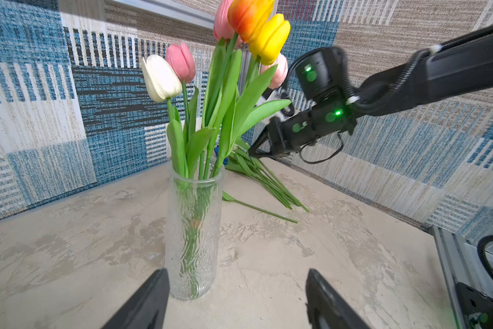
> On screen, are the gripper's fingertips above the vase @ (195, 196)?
Nope.
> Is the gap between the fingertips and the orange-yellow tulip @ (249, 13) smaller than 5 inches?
Nope.
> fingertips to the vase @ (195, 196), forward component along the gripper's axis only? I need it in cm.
12.0
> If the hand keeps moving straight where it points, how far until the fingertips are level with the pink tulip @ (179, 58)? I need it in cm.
18.0
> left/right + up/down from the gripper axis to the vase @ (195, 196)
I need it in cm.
left: 4.3 / down: 3.6
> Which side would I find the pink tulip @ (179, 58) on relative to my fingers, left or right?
left
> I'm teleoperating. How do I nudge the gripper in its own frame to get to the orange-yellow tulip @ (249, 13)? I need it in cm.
right: 1.4 / up: 12.3 / forward: 14.2
